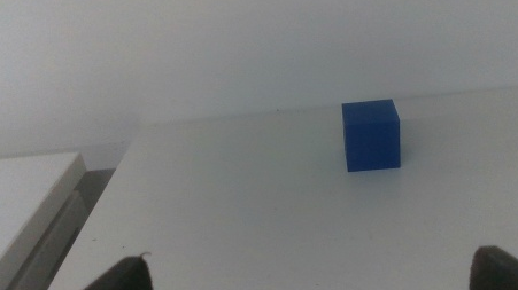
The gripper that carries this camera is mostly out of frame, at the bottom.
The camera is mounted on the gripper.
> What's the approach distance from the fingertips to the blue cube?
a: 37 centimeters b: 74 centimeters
a
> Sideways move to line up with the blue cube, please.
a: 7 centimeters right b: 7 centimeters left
a
